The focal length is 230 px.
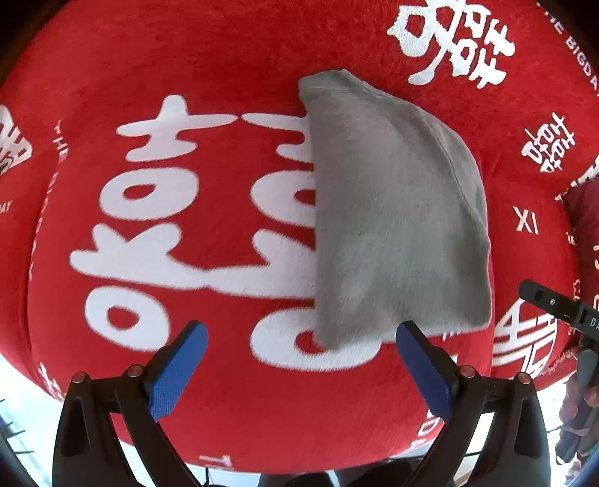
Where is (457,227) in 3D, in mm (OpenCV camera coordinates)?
(159, -26, 196)

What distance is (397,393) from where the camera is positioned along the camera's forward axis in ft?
0.686

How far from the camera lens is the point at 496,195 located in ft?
1.031

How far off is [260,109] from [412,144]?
188mm

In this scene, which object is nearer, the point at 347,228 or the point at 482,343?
the point at 347,228

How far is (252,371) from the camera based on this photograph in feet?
0.642

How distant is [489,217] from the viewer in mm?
308

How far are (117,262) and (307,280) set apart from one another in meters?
0.206

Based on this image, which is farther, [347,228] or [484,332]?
[484,332]

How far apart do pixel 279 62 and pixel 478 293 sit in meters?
0.334

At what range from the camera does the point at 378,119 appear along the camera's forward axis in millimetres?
209

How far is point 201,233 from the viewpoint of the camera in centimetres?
21.2

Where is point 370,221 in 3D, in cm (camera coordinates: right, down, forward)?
(5.8, -2.7, 18.5)

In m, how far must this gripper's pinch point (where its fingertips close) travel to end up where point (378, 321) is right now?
0.079

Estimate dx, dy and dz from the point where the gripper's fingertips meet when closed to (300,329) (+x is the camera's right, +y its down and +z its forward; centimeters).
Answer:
(0.0, 3.6, 7.6)

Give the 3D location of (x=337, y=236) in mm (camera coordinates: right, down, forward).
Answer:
(30, -14, 187)

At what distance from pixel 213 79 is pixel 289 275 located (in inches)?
9.98

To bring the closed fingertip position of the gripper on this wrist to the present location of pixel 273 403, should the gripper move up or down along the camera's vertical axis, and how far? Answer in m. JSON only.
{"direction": "down", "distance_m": 0.113}

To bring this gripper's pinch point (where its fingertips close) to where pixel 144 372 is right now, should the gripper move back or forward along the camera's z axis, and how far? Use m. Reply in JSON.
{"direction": "back", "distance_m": 0.067}

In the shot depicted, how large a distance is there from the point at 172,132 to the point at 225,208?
0.145 m

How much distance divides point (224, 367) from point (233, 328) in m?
0.041

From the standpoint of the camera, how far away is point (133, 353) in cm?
18.0

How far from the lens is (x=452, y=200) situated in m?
0.198

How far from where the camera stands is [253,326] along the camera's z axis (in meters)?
0.202
